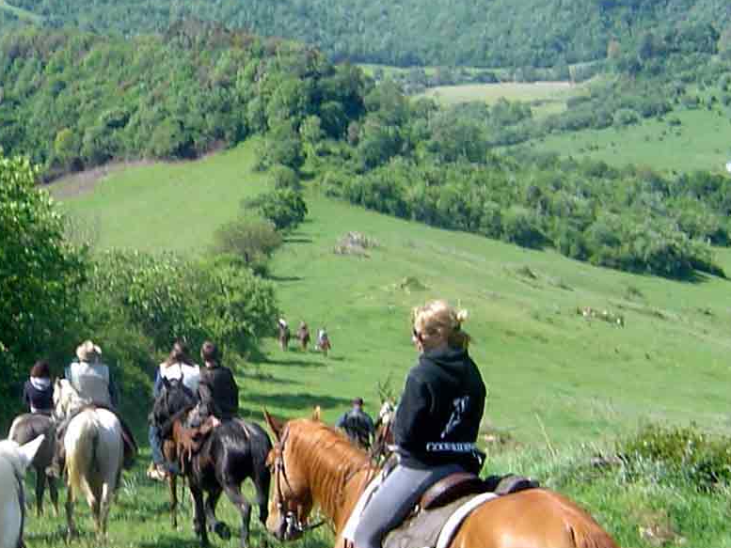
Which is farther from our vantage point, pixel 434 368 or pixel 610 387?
pixel 610 387

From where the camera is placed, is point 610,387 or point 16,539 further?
point 610,387

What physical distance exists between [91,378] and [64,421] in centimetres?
70

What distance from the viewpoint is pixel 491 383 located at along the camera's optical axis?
199 feet

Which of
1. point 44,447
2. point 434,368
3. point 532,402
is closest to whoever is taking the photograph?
point 434,368

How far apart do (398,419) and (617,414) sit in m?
47.1

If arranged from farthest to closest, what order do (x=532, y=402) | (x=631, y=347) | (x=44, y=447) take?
(x=631, y=347), (x=532, y=402), (x=44, y=447)

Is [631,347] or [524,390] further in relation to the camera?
[631,347]

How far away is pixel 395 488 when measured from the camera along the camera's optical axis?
8.28 metres

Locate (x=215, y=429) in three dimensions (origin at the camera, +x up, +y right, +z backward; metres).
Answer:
(-1.86, -1.79, -16.57)

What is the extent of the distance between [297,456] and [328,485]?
0.37 m

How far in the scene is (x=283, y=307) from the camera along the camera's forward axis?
73.3 metres

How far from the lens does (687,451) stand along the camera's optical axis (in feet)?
59.6

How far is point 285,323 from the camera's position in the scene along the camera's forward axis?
67.1 metres

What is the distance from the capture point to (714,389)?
2616 inches

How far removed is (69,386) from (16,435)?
4.20 metres

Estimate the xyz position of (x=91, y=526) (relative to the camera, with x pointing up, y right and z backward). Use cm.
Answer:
(-323, -347, -1736)

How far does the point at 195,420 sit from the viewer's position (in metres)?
16.9

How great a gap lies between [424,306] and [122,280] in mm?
46007

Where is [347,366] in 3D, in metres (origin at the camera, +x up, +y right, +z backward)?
(-4.01, -0.79, -60.77)

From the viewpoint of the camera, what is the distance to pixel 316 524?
993cm

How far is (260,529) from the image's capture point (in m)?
17.6

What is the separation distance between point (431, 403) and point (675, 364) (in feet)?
215
